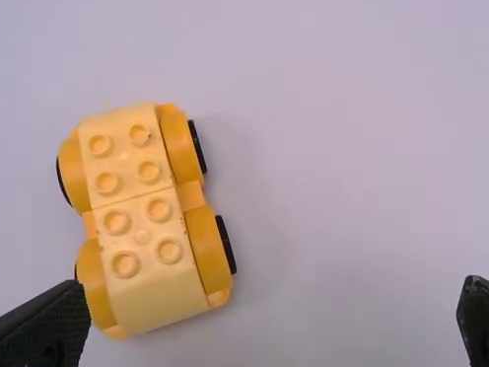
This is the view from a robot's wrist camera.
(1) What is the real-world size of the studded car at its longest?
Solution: 9.0 centimeters
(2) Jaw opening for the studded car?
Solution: 5.1 centimeters
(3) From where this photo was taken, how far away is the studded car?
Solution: 14.6 centimeters
